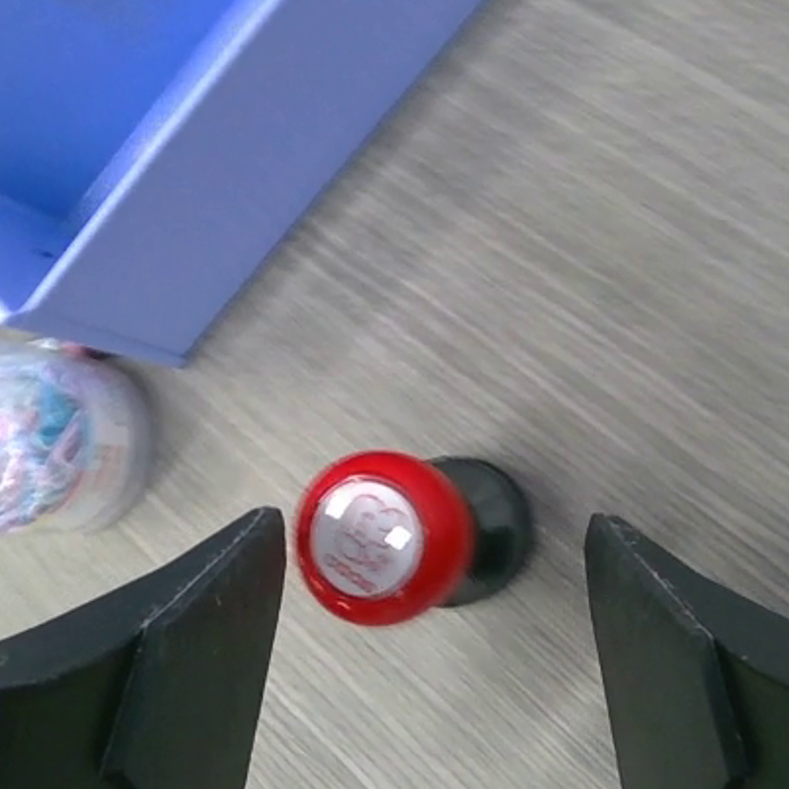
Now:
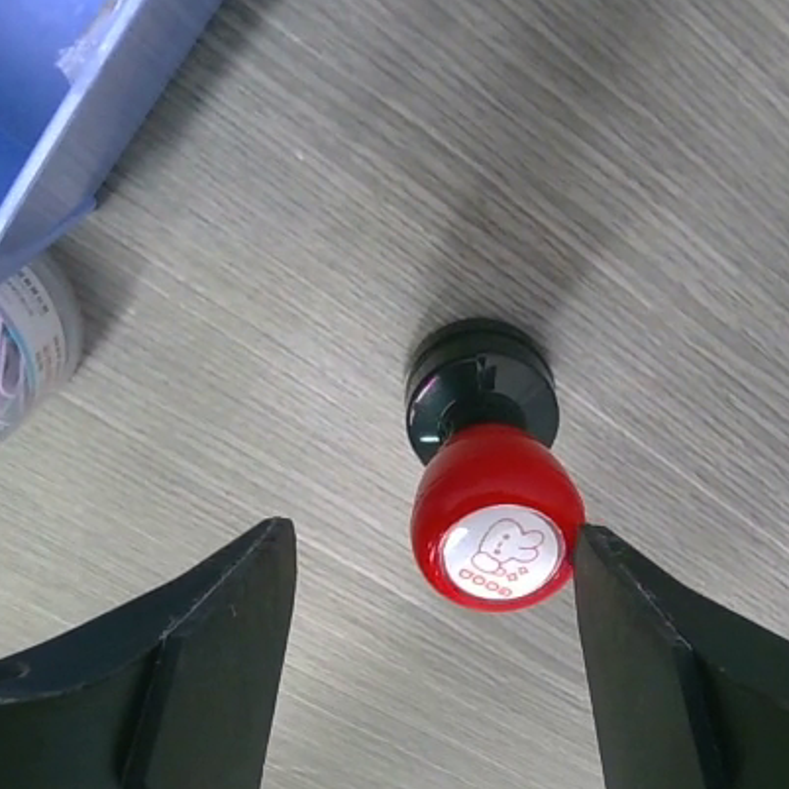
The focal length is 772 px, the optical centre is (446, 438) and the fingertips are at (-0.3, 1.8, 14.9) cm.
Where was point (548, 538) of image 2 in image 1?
[407, 519]
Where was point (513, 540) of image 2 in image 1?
[372, 519]
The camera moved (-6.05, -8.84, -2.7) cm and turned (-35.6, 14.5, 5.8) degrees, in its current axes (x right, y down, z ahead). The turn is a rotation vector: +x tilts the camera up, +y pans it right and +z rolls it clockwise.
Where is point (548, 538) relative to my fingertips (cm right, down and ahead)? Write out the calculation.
Match in image 1: (407, 519)
Lens distortion: small
Corrected for the turn = (407, 519) rotated by (35.6, -14.5, -5.8) degrees = (158, 4)
Shift in y = 4 − 538 = -534 px
Pixels from centre = 4 − 438 = -434 px
Depth = (focal length × move down − pixels from centre × move ahead) / shift = (772 × (-8.84) − (-434) × (-2.7)) / (-534) = (-6824.48 − 1171.8) / (-534) = -7996.28 / (-534) = 15.0 cm
Right of the camera = (x − centre x) × depth / focal length = (548 − 446) × 15.0 / 772 = 2.0 cm
Down from the camera = (y − centre y) × depth / focal length = (538 − 438) × 15.0 / 772 = 1.9 cm
From the fingertips = (right, down, depth) − fingertips = (2.0, 1.9, 15.0) − (-0.3, 1.8, 14.9) = (2.3, 0.1, 0.1) cm
Is that point where the fingertips would close? maybe
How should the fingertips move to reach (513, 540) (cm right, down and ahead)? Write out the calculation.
Match in image 1: (372, 519)
Lens distortion: small
Corrected for the turn = (372, 519) rotated by (35.6, -14.5, -5.8) degrees = (114, 7)
Shift in y = 7 − 540 = -533 px
Pixels from centre = 7 − 438 = -431 px
Depth = (focal length × move down − pixels from centre × move ahead) / shift = (772 × (-8.84) − (-431) × (-2.7)) / (-533) = (-6824.48 − 1163.7) / (-533) = -7988.18 / (-533) = 15.0 cm
Right of the camera = (x − centre x) × depth / focal length = (513 − 446) × 15.0 / 772 = 1.3 cm
Down from the camera = (y − centre y) × depth / focal length = (540 − 438) × 15.0 / 772 = 2.0 cm
From the fingertips = (right, down, depth) − fingertips = (1.3, 2.0, 15.0) − (-0.3, 1.8, 14.9) = (1.6, 0.2, 0.1) cm
Is that point where the fingertips would close? yes
